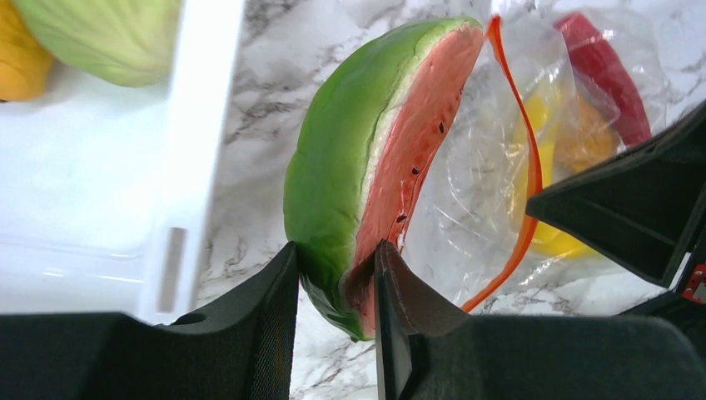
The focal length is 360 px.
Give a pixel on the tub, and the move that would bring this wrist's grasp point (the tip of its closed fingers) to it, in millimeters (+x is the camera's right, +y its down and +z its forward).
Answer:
(200, 125), offset (-56, -51, -3)

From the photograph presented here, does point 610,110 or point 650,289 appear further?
point 650,289

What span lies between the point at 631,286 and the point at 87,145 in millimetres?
507

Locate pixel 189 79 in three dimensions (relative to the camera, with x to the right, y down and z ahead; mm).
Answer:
(-67, -50, 143)

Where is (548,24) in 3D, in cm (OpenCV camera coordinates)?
(16.7, -15.6, 31.0)

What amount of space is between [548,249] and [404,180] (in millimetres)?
237

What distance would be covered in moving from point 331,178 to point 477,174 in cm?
23.3

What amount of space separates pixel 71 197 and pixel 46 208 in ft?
0.067

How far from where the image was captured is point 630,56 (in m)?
0.325

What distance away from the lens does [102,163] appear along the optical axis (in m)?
0.276

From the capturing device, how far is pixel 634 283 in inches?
14.19

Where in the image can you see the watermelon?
(367,159)

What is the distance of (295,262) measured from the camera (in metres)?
0.127

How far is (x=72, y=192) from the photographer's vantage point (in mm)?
276

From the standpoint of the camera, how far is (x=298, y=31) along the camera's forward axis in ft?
0.928

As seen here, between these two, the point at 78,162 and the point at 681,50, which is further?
the point at 681,50

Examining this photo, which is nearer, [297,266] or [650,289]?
[297,266]

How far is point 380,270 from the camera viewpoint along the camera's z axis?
0.119m

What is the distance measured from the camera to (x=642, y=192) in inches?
6.64
